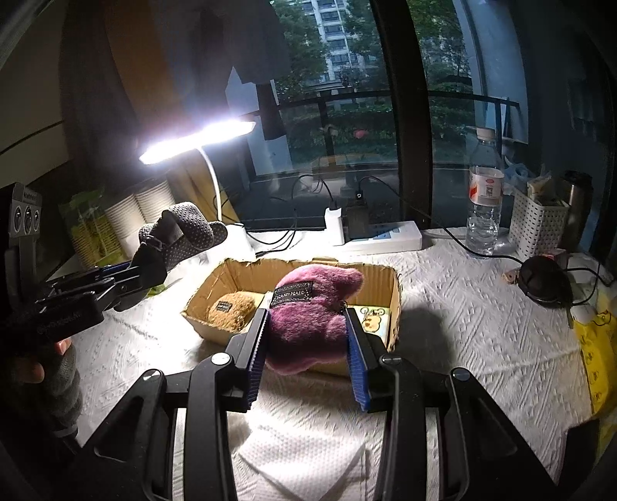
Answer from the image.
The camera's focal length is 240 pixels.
### Work out how far pixel 308,240 is from the camera's viewpoint.
Options: 106.9 cm | 224.7 cm | 50.9 cm
50.9 cm

### Taking pixel 248,343 as the reference, how far behind it is pixel 353,212 in depth?
Options: 53.3 cm | 31.5 cm
31.5 cm

### Given 67 cm, is pixel 132,230 nearer the camera than that?
Options: No | Yes
Yes

### distance from camera to pixel 123,209?
Options: 17.8 cm | 34.1 cm
34.1 cm

### Ranking pixel 189,228 and pixel 158,99 by distance from the camera, which comes out farther?
Options: pixel 158,99 | pixel 189,228
pixel 158,99

### From pixel 158,99, how far is pixel 132,230?
Options: 13.2 cm | 6.0 cm | 29.0 cm
29.0 cm

### How far off is pixel 248,343 from pixel 308,240?
Options: 81.6 cm | 42.9 cm | 155.0 cm | 294.6 cm
42.9 cm

### Find the real distance, not the image one, between pixel 189,228 and pixel 353,212.
Options: 9.0 cm | 13.4 cm | 19.8 cm | 29.3 cm
29.3 cm

